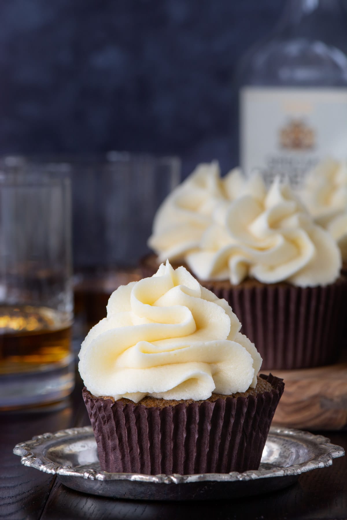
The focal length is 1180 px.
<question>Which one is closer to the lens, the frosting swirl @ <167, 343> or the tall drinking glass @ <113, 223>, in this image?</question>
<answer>The frosting swirl</answer>
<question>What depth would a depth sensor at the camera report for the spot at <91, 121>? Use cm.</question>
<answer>80.5 cm</answer>
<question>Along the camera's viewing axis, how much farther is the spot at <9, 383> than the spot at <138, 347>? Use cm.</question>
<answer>12.2 cm</answer>
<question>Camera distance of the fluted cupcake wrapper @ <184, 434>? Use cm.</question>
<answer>38.7 cm</answer>
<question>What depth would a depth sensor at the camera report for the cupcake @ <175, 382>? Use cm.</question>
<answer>38.5 cm</answer>
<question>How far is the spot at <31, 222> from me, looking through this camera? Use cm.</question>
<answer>53.6 cm</answer>
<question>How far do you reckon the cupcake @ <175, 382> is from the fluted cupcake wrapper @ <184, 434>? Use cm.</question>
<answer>1.8 cm</answer>
